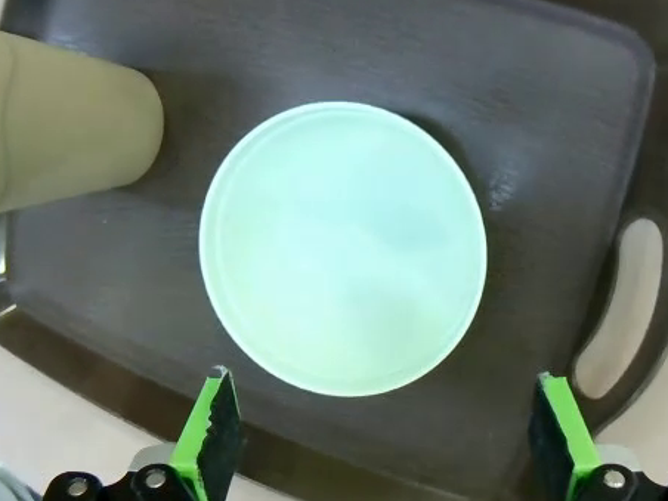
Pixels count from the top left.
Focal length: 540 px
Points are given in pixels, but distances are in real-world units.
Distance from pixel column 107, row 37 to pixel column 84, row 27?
About 2.1 cm.

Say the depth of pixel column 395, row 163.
I'd say 21.1 cm.

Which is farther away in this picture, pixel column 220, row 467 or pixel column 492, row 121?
Pixel column 492, row 121 is more distant.

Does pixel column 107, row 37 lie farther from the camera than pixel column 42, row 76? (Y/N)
Y

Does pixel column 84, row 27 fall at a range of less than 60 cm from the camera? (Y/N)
Y

